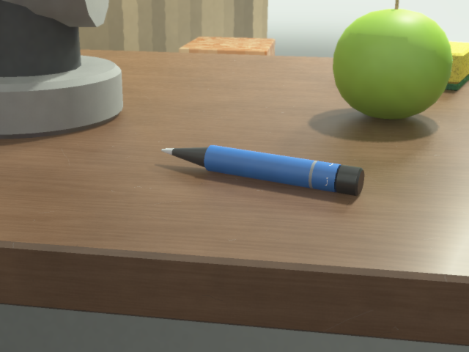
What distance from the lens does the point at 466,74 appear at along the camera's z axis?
0.579m

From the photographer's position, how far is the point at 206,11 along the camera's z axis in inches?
205.51

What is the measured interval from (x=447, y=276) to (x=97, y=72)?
0.283 m

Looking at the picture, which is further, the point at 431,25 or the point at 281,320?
the point at 431,25

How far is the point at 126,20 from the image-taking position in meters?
4.545

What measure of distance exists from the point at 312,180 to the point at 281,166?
0.058 feet

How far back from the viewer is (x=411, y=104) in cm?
41.9

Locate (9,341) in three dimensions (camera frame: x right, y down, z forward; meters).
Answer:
(-0.550, 0.404, 1.490)

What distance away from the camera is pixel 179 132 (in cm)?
40.8

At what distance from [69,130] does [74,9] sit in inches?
3.04

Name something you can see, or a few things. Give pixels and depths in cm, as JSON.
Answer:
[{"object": "marker", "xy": [275, 168], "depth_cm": 31.0}]

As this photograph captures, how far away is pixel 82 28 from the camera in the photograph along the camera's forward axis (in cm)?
424.9

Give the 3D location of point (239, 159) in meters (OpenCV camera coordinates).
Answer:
(0.003, -0.009, 0.318)

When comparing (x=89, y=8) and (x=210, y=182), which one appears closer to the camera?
(x=210, y=182)

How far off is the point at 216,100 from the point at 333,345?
112.3 cm

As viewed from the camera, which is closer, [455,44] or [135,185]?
[135,185]

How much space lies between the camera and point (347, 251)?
0.243 meters

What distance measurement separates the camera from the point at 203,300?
24.2cm
